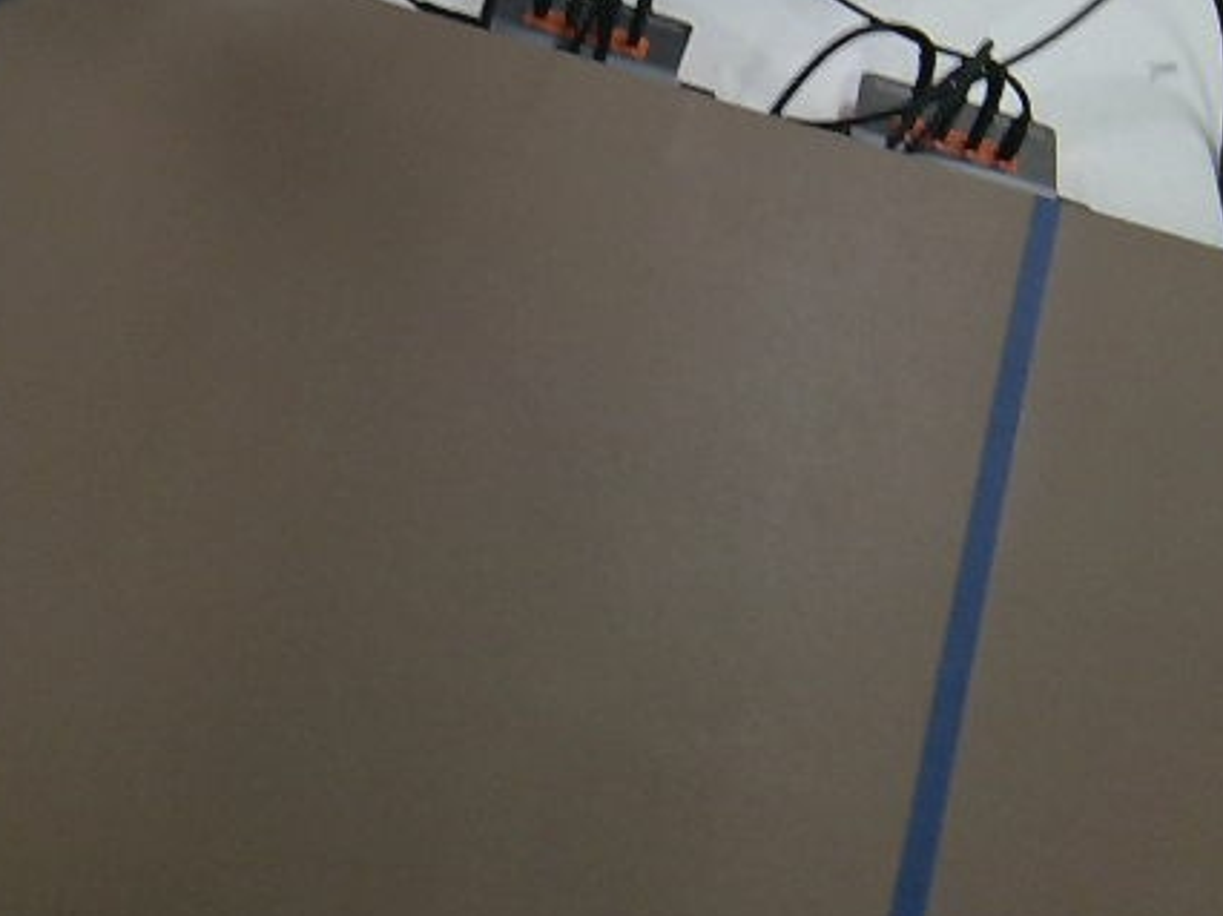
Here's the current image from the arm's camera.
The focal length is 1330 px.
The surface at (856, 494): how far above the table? 0.0 centimetres
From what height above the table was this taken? 40.2 centimetres
